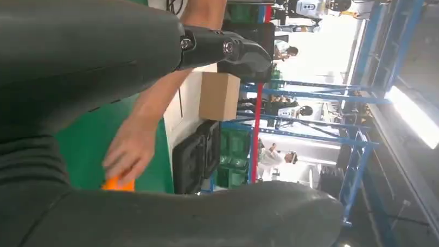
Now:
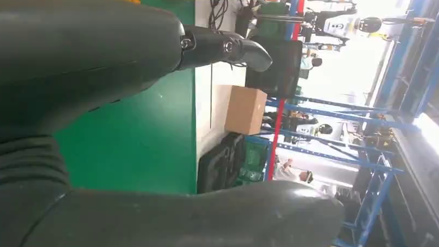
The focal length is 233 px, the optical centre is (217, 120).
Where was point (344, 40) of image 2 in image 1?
[317, 20]
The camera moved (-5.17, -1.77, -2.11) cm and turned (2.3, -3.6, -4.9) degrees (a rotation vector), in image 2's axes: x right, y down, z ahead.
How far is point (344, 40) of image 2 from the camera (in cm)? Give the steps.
Match in image 1: (317, 20)
Lens distortion: small
Without the rotation = (317, 20) rotated by (-2.3, 3.6, 4.9) degrees = (341, 38)
Disparity in x = 341 - 344 = -3 px, too small to triangulate
Depth ≈ 291.3 cm
